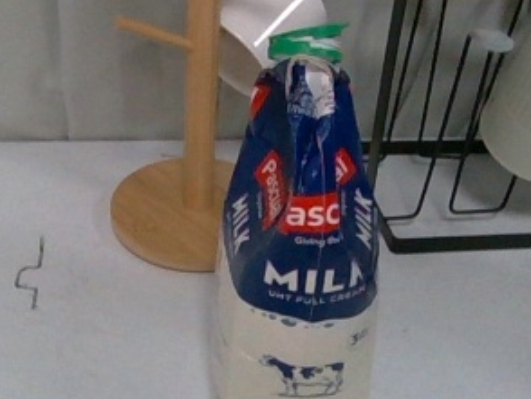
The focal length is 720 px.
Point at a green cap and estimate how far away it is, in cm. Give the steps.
Pixel: (320, 42)
Edges: (270, 43), (340, 43)
Span in the image = 340 - 270 = 70 px
Actual span ≈ 2.9 cm
Depth = focal length × actual span / span in the image = 720 × 2.9 / 70 = 29.8 cm
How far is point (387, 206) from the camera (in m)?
0.55
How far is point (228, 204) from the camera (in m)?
0.35
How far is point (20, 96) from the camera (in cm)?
58.6
